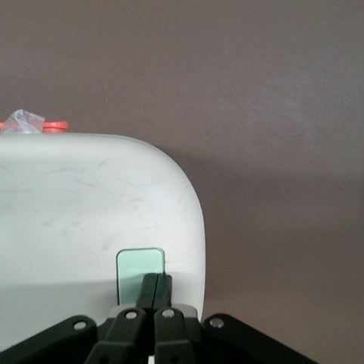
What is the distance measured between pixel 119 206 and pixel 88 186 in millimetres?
19

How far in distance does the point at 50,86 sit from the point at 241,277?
0.312 metres

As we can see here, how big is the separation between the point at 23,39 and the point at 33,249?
249 millimetres

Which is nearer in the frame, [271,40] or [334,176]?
[271,40]

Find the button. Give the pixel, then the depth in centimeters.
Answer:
(134, 265), 15.5 centimeters

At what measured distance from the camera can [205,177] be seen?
1.114ft

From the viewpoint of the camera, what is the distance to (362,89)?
34.7 centimetres

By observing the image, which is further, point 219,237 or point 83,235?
point 219,237

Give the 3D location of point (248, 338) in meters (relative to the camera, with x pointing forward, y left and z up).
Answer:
(0.093, -0.021, -0.050)

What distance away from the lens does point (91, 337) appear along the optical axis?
10.1 cm

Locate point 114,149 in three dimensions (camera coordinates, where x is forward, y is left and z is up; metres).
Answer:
(0.153, 0.036, 0.017)

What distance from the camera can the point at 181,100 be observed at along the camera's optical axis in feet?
1.062

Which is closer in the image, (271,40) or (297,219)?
(271,40)

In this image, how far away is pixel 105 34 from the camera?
304mm

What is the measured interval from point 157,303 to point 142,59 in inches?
10.50

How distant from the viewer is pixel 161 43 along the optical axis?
1.025 feet

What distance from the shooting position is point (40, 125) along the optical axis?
161 mm

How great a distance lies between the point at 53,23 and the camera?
0.297 m
